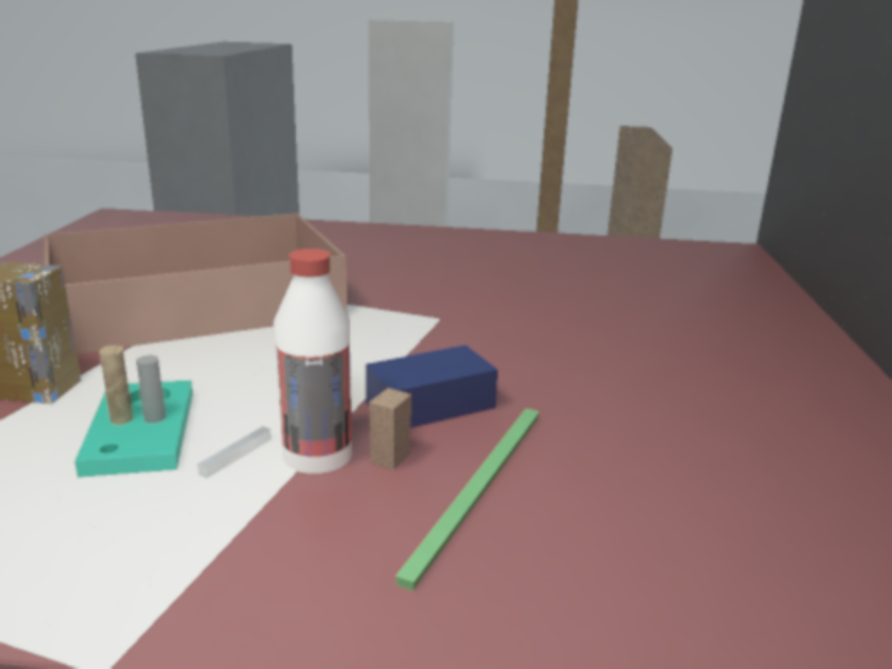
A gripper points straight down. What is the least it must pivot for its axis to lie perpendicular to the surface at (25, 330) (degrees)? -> 90°
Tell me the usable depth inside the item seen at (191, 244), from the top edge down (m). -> 0.072 m
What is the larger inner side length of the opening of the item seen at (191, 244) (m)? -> 0.307 m
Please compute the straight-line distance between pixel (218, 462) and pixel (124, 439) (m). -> 0.083 m
